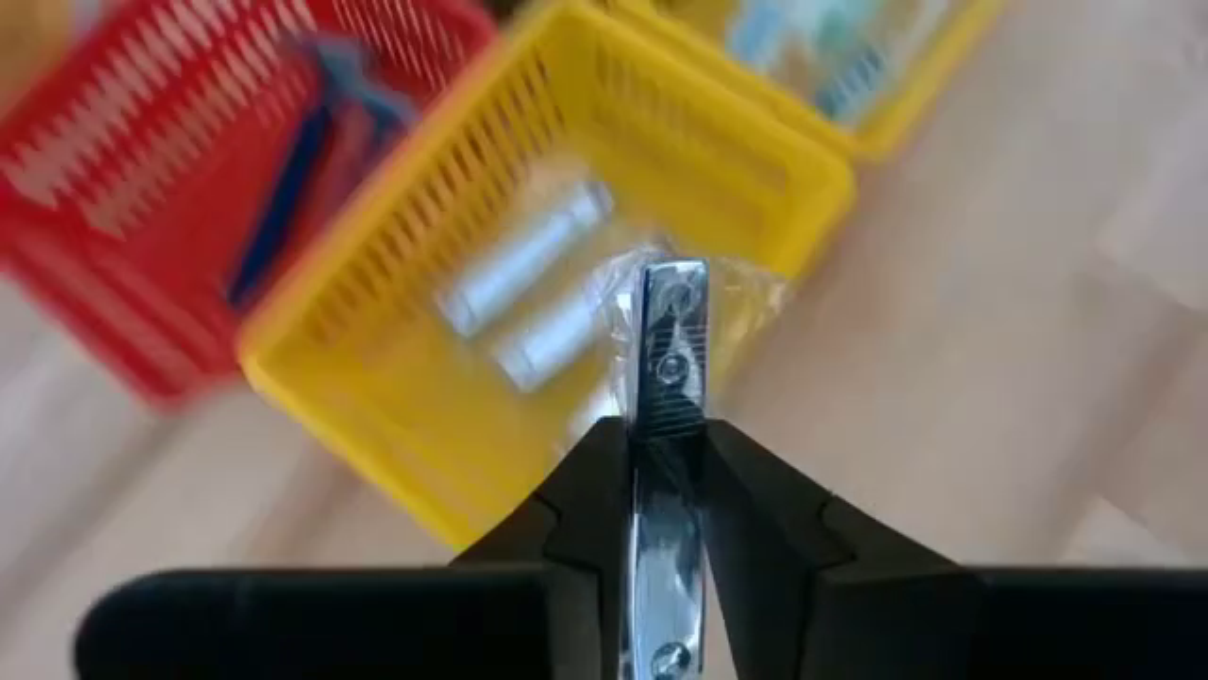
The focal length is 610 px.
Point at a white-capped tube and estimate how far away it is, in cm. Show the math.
Location: (504, 272)
Endpoints: (449, 322), (601, 184)
Size in pixels = sqrt((601 - 449)^2 + (322 - 184)^2) = 205 px
Real size ≈ 7.7 cm
Depth = focal length * real size / size in pixels = 610 * 7.7 / 205 = 22.9 cm
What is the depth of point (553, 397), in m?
0.222
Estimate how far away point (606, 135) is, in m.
0.237
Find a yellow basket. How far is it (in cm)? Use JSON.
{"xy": [576, 87], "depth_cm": 22.4}
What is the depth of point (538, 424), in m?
0.220
